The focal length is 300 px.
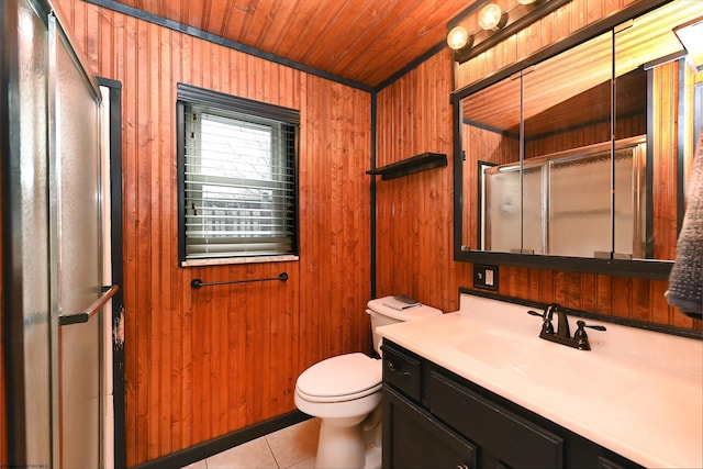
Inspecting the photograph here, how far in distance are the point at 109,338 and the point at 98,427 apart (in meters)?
0.37

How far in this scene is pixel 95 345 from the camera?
4.07ft

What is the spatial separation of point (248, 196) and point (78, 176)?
861mm

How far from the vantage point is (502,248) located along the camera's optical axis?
1.39 m

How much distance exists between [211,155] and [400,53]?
130cm

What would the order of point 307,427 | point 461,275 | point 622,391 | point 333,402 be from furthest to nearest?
point 307,427, point 461,275, point 333,402, point 622,391

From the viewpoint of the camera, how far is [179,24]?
159cm

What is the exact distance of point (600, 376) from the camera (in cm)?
97

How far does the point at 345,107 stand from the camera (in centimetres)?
216

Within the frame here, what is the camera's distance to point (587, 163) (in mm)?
1118

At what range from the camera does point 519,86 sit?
1339mm

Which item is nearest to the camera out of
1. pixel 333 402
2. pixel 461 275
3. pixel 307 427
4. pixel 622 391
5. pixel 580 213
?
pixel 622 391

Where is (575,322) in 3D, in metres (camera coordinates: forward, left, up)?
(1.16, -0.87, -0.34)

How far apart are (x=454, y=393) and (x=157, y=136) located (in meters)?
1.79

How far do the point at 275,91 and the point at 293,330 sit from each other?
1.53 meters

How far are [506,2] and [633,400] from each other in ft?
5.37

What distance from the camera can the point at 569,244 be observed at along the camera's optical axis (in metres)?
1.15

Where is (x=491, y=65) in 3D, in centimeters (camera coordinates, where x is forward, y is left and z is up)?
(147, -69, 83)

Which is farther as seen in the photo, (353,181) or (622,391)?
(353,181)

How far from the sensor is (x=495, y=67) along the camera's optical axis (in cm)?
146

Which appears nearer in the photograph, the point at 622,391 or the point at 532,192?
the point at 622,391

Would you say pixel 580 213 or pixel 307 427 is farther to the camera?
pixel 307 427

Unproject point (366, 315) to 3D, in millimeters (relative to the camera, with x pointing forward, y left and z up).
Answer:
(2250, -111, -610)
